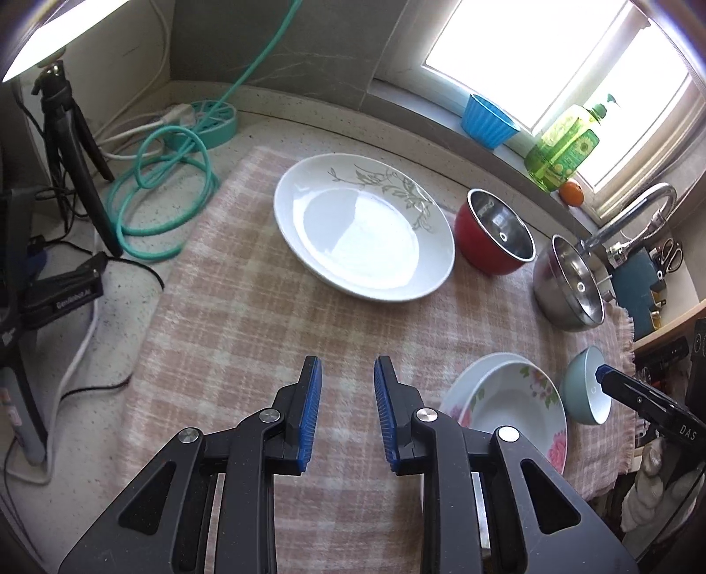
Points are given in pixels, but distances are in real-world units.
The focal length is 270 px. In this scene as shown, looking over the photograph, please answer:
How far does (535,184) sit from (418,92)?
11.56 inches

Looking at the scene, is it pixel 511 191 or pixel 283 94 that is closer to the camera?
pixel 283 94

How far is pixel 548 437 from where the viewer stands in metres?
0.20

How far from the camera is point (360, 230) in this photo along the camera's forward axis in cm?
26.4

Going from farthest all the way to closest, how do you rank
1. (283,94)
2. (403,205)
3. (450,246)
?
(283,94) > (403,205) > (450,246)

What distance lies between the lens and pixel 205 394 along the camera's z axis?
160 millimetres

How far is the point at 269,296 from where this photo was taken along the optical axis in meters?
0.21

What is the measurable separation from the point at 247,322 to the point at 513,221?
336mm

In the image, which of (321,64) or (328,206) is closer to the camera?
(328,206)

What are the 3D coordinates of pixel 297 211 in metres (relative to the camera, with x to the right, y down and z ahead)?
(-0.047, -0.076, 0.240)

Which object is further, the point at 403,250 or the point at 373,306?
the point at 403,250

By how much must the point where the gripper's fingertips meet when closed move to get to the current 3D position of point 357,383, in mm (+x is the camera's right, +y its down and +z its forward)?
(7, 33, 69)

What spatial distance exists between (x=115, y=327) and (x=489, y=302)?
387mm

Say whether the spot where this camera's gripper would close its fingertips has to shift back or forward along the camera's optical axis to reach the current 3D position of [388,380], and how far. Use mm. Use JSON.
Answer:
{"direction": "back", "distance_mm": 29}

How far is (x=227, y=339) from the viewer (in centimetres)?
18.2

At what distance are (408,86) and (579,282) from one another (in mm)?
458

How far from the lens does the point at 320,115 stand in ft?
1.20

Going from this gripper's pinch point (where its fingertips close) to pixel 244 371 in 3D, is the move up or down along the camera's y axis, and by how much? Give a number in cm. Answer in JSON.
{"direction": "down", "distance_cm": 2.0}

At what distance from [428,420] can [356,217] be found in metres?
0.23

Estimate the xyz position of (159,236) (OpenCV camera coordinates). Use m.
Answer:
(-0.194, -0.059, 0.226)

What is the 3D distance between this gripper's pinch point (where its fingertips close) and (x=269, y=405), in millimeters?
82

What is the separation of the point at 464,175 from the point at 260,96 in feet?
1.24

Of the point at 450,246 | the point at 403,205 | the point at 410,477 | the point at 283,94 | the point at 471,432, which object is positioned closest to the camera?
the point at 471,432

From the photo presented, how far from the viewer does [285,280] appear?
216mm

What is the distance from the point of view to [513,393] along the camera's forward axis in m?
0.21

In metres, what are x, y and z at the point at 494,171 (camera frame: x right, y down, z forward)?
(0.274, -0.229, 0.418)

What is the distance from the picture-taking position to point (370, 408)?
193mm
